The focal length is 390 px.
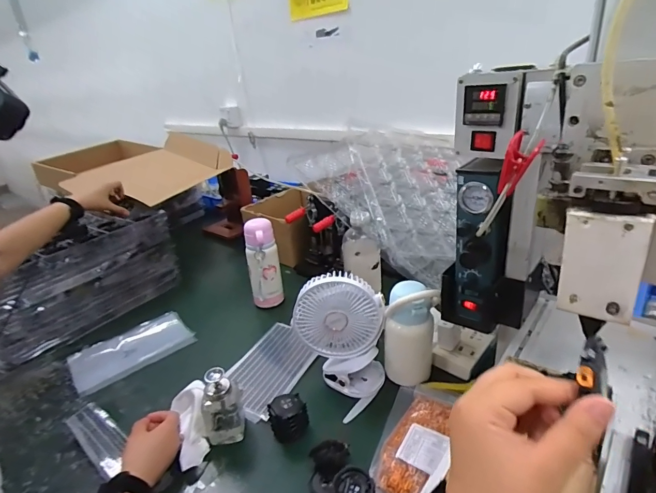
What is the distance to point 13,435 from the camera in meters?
0.658

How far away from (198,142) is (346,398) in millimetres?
1262

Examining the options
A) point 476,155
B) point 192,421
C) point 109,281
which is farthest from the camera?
point 109,281

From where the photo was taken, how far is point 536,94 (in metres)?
0.447

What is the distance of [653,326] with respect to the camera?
0.547 m

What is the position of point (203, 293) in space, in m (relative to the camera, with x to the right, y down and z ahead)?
(-0.364, 0.137, 1.138)

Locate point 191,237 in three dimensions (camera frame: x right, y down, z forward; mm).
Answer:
(-549, -36, 1570)

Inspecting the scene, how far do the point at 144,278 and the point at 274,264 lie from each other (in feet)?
1.233

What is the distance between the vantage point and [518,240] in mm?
539

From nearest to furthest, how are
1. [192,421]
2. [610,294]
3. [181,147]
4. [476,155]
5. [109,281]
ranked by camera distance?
1. [610,294]
2. [476,155]
3. [192,421]
4. [109,281]
5. [181,147]

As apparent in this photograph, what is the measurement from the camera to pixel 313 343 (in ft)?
2.231

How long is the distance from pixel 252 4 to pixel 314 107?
56.3cm

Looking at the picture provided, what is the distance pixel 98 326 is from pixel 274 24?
1.434 metres

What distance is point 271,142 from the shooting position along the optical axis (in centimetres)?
176.5

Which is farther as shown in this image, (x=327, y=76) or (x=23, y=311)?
(x=327, y=76)

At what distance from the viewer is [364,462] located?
1.826 ft

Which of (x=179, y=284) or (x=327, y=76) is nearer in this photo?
(x=179, y=284)

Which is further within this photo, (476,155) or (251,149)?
(251,149)

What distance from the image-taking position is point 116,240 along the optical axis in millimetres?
970

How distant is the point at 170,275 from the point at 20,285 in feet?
1.124

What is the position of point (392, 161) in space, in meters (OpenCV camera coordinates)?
(0.153, -0.200, 0.921)

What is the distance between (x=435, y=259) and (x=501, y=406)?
52.3cm

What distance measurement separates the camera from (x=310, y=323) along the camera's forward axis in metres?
0.672
